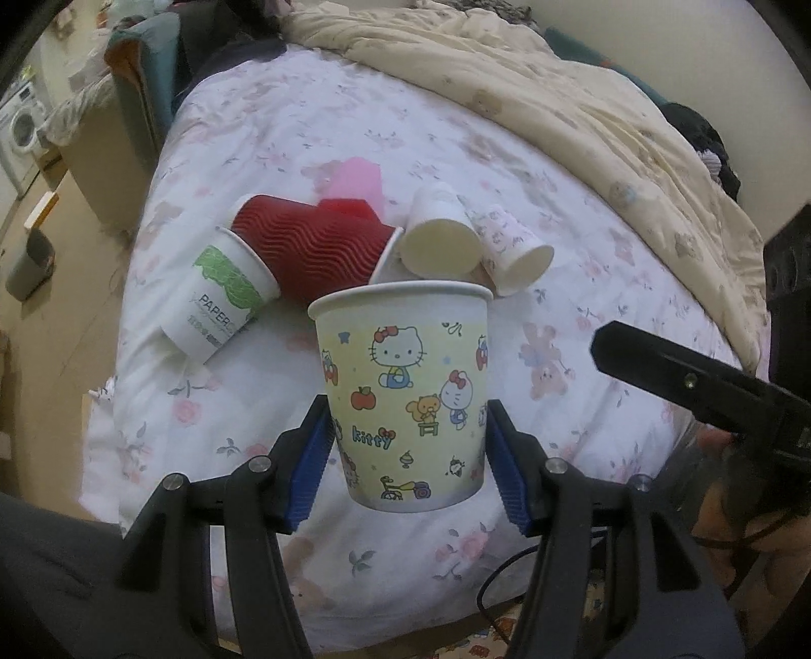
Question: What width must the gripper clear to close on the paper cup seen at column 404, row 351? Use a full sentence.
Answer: To grasp the paper cup seen at column 404, row 351, the gripper must open about 5.1 cm.

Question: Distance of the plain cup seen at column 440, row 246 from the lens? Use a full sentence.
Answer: The z-distance from the camera to the plain cup seen at column 440, row 246 is 25.8 cm.

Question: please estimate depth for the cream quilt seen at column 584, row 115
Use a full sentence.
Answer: Seen from the camera, the cream quilt seen at column 584, row 115 lies at a depth of 48.0 cm.

